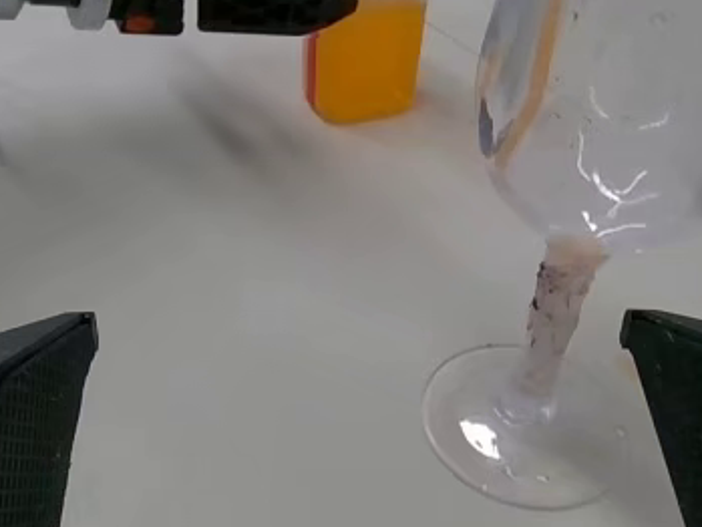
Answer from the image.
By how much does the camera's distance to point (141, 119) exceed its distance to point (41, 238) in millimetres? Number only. 63
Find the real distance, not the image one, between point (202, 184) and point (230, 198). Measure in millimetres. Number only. 15
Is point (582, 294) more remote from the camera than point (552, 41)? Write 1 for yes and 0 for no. 1
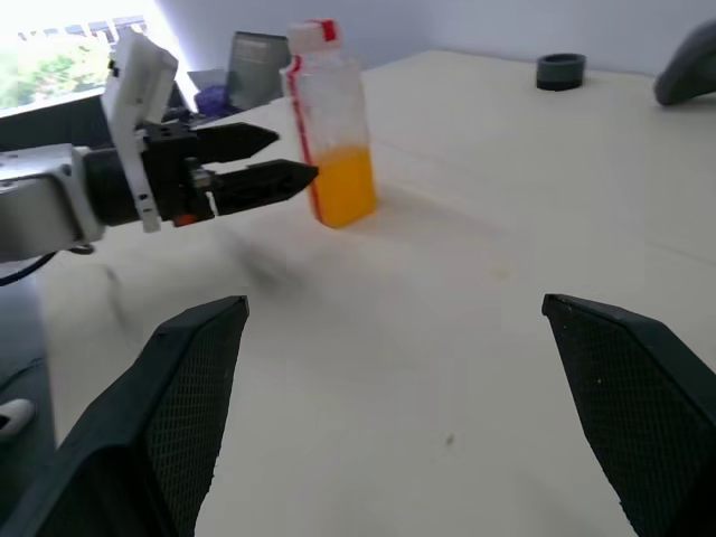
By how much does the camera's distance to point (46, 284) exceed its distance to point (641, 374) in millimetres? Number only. 314
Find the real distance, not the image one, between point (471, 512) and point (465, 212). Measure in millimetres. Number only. 252
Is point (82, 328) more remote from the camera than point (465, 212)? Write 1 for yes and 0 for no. 0
